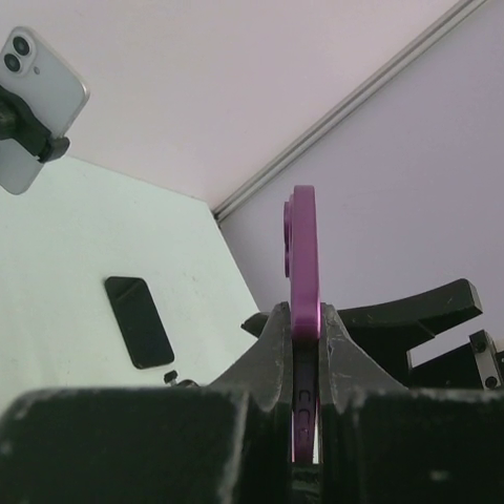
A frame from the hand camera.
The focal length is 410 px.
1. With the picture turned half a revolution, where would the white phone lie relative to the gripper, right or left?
Right
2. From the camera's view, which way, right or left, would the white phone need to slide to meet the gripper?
Right
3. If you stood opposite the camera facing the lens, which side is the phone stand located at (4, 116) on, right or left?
Right
